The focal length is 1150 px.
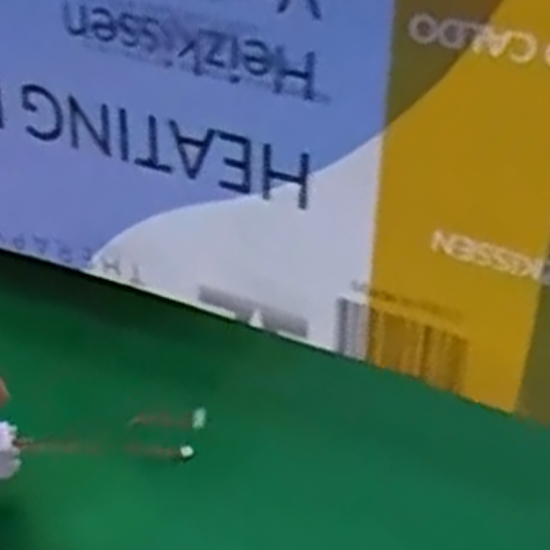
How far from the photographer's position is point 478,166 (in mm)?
205

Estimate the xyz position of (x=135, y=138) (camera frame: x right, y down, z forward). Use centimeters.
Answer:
(-2.8, -2.7, 23.6)

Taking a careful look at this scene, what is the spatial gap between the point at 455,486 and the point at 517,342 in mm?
350

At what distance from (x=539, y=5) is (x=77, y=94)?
0.097 metres

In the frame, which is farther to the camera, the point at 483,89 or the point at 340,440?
the point at 340,440

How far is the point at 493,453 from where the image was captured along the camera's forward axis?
54.9cm

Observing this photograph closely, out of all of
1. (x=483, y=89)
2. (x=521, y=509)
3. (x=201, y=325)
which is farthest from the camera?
(x=201, y=325)

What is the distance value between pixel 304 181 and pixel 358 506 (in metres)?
0.363

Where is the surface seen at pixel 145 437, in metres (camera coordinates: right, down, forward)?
(-0.064, 0.081, 0.565)

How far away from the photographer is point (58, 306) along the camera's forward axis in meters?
0.654

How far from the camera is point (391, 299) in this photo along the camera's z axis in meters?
0.226

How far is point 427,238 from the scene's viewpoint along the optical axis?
0.710 feet

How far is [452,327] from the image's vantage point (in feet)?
0.729

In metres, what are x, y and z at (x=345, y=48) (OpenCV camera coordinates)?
(0.012, -0.039, 0.206)

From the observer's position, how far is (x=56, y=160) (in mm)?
251

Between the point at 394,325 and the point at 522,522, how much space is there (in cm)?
34.1

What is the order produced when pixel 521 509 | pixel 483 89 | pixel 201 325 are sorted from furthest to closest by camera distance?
pixel 201 325 → pixel 521 509 → pixel 483 89

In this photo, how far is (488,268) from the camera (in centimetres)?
21.3

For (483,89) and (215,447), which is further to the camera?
(215,447)

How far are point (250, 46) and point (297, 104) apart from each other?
0.013 metres

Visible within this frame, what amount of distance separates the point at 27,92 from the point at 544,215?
0.110 m

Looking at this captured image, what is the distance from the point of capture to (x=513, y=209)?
205 millimetres

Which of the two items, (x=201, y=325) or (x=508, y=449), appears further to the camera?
(x=201, y=325)
